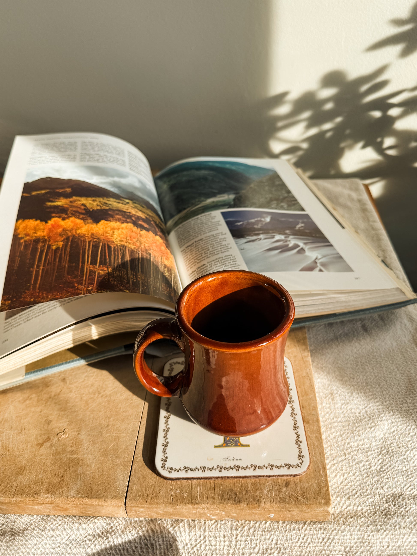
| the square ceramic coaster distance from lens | 36 cm |
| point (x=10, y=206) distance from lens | 49 cm |
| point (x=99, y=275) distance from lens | 41 cm |
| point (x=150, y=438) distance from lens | 37 cm |
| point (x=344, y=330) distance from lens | 46 cm |
